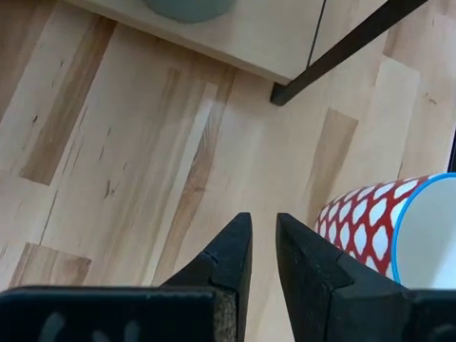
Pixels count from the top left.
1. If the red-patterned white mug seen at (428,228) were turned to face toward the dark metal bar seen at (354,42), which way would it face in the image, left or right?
Left
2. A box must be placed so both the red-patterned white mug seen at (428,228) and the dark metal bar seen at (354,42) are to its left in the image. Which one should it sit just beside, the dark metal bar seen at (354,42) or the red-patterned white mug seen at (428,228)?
The red-patterned white mug
